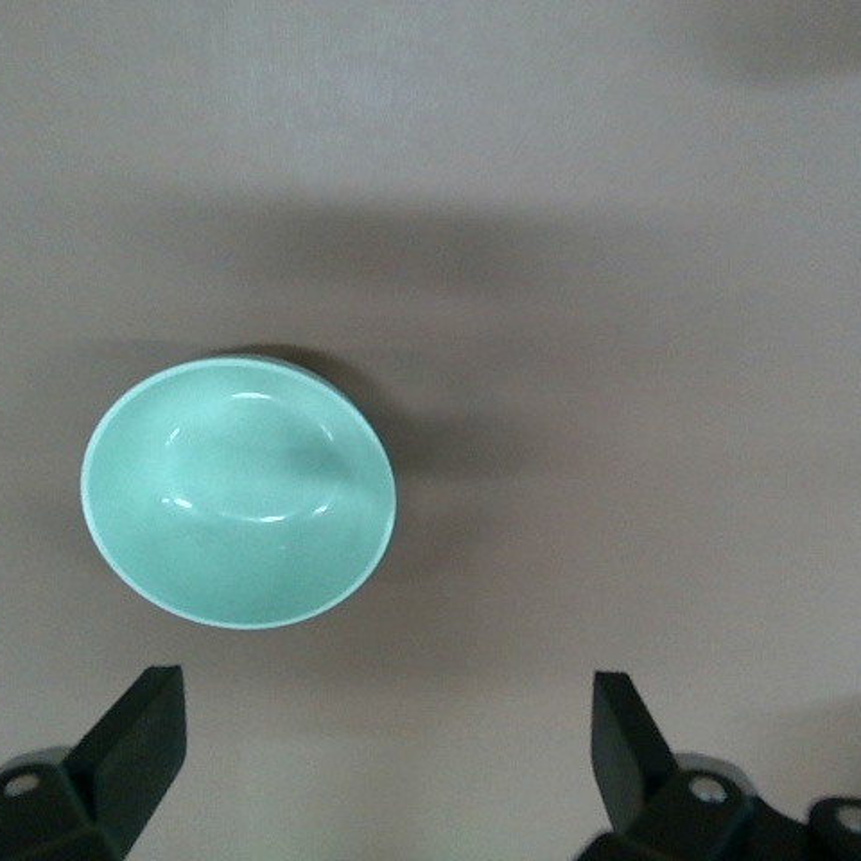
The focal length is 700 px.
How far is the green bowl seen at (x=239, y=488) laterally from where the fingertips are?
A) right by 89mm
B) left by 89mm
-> B
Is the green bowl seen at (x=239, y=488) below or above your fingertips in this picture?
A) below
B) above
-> B
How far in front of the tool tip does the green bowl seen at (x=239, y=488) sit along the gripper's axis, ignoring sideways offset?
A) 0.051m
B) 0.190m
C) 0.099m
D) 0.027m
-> B
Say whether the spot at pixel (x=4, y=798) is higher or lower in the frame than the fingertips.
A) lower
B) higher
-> A
